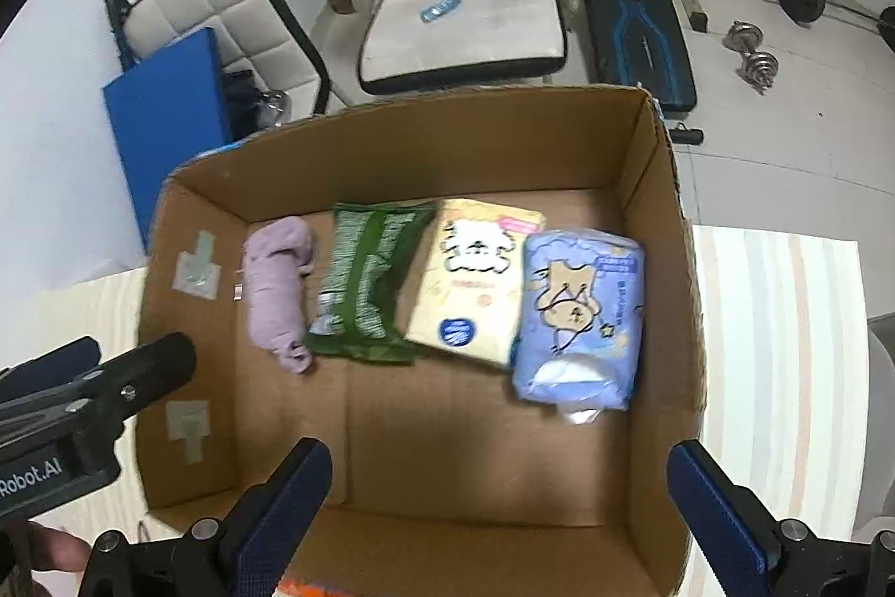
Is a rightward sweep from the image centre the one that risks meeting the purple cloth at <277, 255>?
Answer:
No.
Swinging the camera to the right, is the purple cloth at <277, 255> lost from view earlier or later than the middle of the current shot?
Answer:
Earlier.
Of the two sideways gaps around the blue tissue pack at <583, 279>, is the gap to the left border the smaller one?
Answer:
No.
